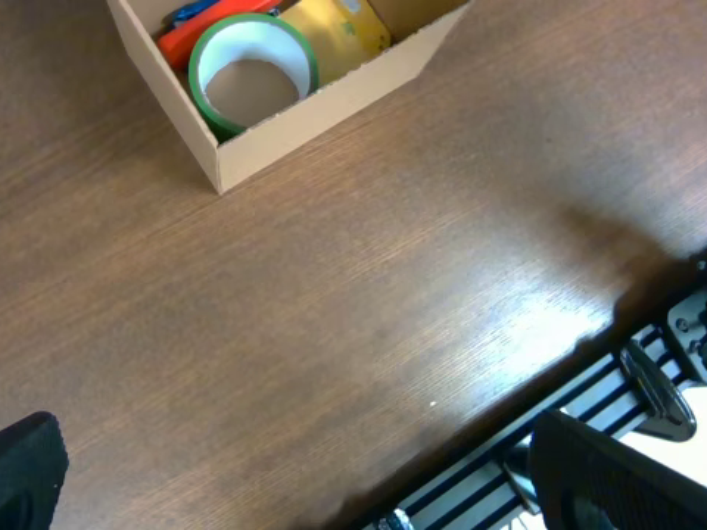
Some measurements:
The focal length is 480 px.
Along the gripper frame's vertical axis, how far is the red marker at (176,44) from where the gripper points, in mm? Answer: 65 millimetres up
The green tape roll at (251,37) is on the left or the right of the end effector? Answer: Left
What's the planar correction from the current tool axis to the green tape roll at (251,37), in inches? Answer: 1.5 inches to the left, 2.7 inches up
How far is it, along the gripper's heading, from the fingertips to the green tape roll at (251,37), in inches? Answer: 12.3 inches
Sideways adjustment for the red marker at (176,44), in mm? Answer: 91 millimetres to the left
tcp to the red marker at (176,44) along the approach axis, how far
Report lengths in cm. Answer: 30.5 centimetres
